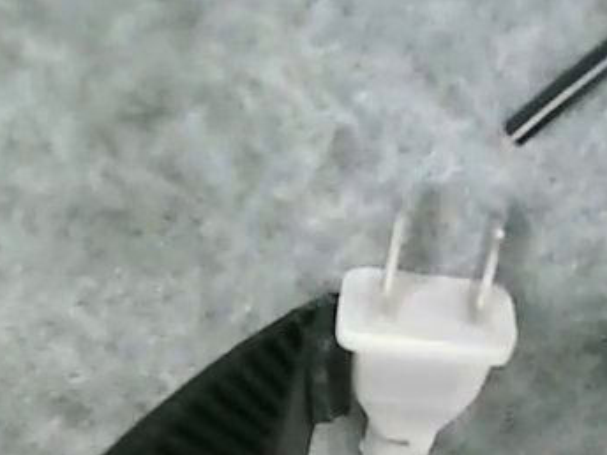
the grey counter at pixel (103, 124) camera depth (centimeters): 10.7
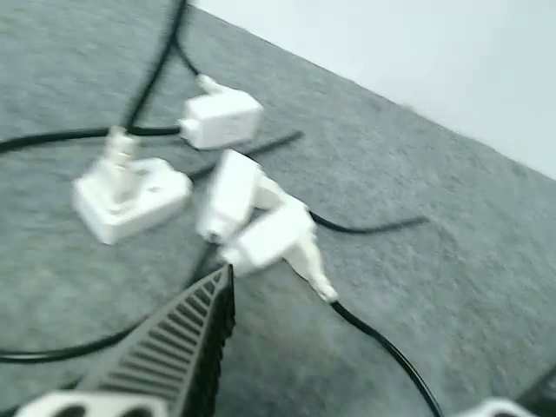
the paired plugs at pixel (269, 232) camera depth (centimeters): 20.1
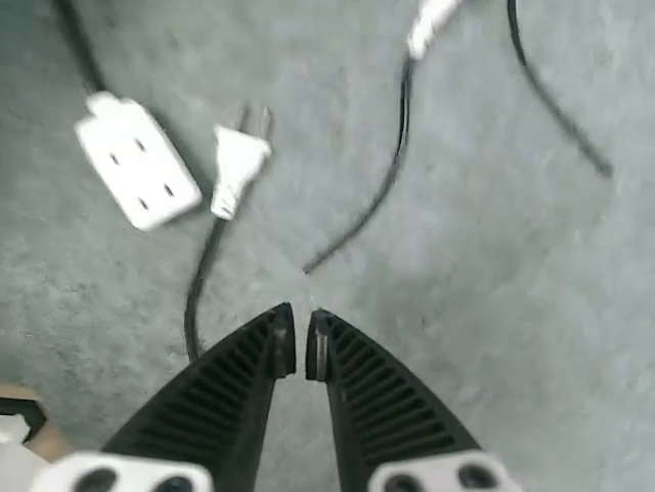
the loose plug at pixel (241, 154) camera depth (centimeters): 21.9
